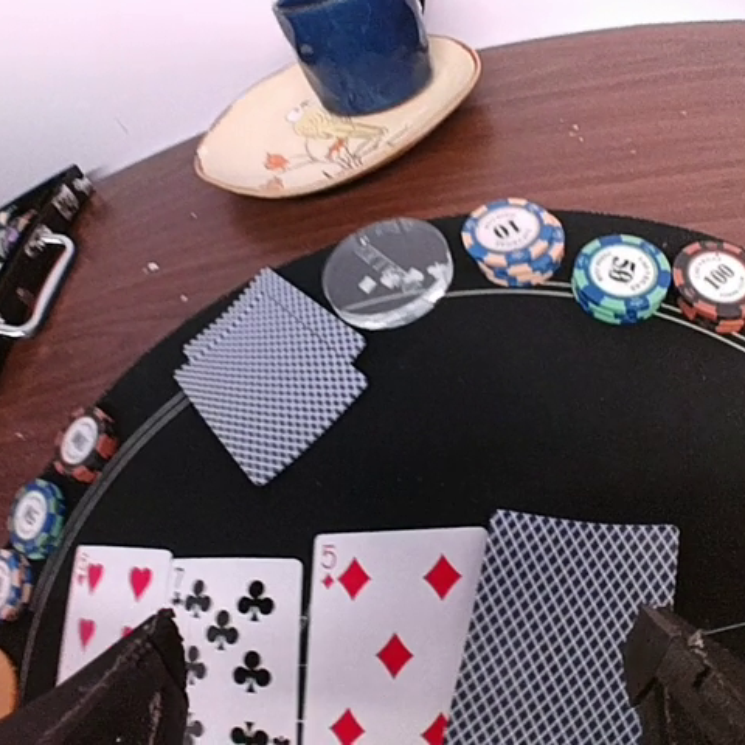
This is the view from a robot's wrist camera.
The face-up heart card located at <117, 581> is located 166 millimeters from the end effector's fingertips.
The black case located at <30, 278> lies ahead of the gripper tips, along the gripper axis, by 290 millimeters.
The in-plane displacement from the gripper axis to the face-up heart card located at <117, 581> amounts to 126 millimeters to the left and 75 millimeters down.
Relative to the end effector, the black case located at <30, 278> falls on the left.
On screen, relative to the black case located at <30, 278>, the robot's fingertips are lower.
